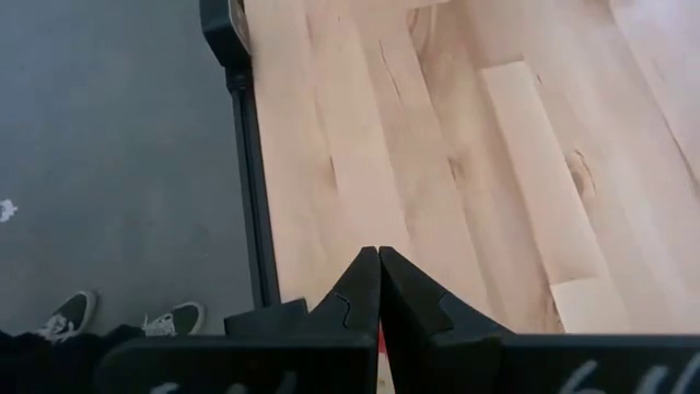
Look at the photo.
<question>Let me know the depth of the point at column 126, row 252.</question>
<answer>46.6 inches</answer>
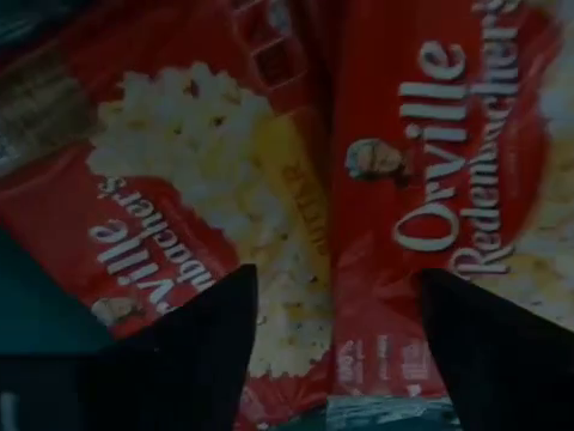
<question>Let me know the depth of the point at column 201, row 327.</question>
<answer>2.8 inches</answer>
